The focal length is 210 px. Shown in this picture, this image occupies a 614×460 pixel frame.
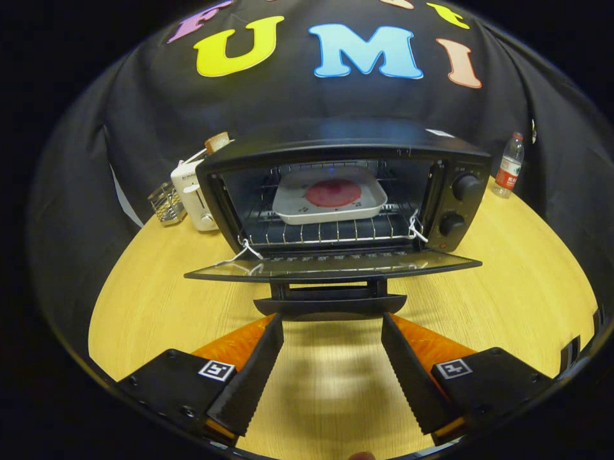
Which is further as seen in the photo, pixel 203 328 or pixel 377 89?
pixel 377 89

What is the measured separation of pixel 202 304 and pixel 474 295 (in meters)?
0.375

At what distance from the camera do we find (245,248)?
0.263 metres

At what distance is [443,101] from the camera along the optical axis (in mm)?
464

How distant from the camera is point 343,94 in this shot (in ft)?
1.637

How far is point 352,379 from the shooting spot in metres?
0.154

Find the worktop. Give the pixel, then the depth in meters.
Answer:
(496, 300), 0.180 meters

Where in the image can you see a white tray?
(291, 207)

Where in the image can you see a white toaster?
(195,195)

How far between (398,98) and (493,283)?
2.091 ft

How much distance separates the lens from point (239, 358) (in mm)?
84

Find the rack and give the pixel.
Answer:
(330, 232)

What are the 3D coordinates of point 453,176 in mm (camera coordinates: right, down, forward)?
(148, -67, 171)

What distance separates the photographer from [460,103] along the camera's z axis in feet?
1.489

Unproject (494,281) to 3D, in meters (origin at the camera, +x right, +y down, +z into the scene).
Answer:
(0.268, 0.084, 0.203)

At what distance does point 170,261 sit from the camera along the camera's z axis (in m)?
0.343

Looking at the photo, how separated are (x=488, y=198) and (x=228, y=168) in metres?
0.544

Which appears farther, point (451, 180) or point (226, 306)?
point (226, 306)

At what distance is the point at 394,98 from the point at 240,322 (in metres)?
0.747

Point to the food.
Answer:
(333, 193)

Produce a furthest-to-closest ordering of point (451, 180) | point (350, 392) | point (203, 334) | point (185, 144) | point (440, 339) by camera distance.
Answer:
point (185, 144)
point (203, 334)
point (451, 180)
point (350, 392)
point (440, 339)

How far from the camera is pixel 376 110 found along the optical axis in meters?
0.523

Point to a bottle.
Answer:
(508,165)
